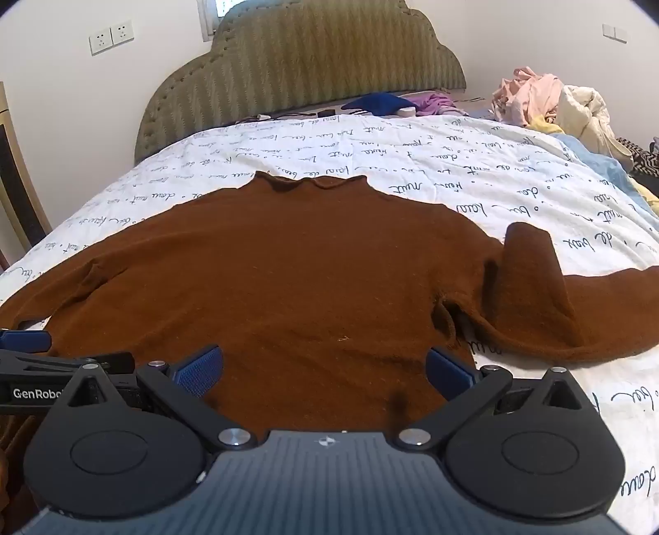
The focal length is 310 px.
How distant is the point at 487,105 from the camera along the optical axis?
51.08 inches

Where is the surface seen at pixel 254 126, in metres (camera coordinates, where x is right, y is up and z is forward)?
(-0.185, 0.384, 0.711)

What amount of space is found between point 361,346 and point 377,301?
1.75 inches

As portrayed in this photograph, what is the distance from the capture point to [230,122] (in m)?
1.094

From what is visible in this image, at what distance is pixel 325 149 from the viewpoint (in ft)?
1.784

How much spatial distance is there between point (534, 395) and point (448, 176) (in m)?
0.409

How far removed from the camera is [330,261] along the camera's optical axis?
0.895 feet

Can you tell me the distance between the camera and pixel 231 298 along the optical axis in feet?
0.815

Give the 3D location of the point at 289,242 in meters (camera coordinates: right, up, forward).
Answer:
(-0.037, 0.033, 0.305)

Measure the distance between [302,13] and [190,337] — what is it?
1424 millimetres

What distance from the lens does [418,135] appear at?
56.1cm

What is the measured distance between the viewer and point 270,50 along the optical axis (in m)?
1.015

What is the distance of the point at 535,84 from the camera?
0.712m

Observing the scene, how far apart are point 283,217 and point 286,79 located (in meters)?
1.113

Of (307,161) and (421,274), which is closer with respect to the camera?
(421,274)

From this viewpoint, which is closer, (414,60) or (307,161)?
(307,161)

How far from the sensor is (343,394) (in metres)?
0.175

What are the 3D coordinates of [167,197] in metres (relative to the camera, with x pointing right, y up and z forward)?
(-0.258, 0.126, 0.442)

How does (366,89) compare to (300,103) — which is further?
(366,89)

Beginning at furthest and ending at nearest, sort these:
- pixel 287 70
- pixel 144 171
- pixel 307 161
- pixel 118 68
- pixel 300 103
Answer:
pixel 300 103 > pixel 287 70 > pixel 118 68 > pixel 144 171 > pixel 307 161

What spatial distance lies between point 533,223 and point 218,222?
38.5cm

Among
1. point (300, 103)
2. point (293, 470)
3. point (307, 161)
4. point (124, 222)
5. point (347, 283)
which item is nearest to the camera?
point (293, 470)

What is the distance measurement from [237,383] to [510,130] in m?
0.705
